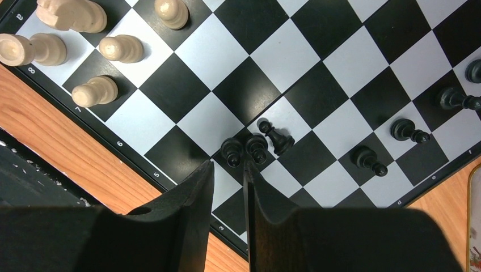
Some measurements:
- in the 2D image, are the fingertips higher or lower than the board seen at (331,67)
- lower
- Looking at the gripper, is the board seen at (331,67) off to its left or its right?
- right
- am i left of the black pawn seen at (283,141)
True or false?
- true
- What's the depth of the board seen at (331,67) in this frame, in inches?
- 6.0 inches
